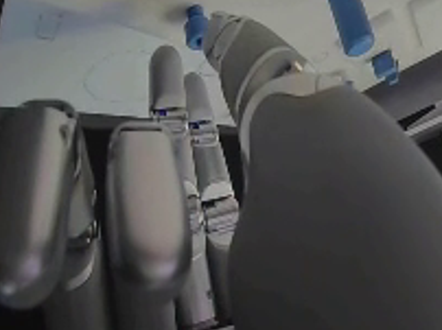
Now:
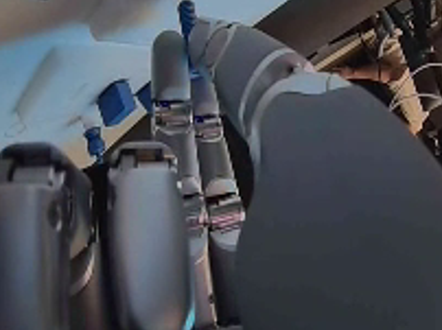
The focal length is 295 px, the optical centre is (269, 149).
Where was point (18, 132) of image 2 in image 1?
[319, 60]
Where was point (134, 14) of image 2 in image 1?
[433, 7]
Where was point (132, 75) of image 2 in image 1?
[395, 50]
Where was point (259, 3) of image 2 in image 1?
out of view
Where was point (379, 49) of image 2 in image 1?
out of view
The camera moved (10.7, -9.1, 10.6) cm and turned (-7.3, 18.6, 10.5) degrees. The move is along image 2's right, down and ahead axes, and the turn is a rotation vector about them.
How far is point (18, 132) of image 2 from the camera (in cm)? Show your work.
Same point in image 1: (319, 60)
Lens distortion: too large to triangulate
Depth by eye ≈ 15.0 cm
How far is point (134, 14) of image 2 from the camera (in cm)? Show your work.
Same point in image 1: (433, 7)
Lens distortion: too large to triangulate
Depth by eye ≈ 12.5 cm
